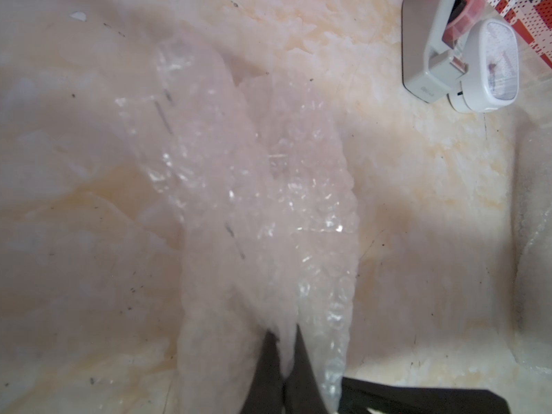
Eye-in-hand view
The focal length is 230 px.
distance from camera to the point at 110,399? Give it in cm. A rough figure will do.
12 cm

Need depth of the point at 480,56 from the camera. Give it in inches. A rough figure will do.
10 in

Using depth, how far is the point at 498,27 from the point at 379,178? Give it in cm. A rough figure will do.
24 cm

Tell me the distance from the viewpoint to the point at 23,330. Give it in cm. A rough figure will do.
11 cm

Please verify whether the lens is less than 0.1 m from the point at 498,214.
No

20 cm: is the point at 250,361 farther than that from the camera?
No

